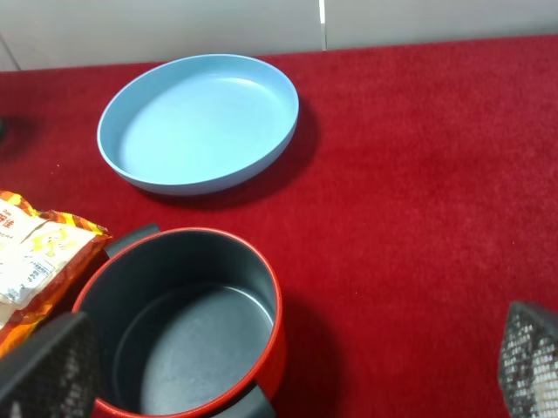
(1) is the packet at (47, 247) on the gripper's right side
(Y/N)
Solution: N
(2) How far forward is the packet at (47, 247), measured from the fingertips along where the gripper points?
Solution: 30.7 centimeters
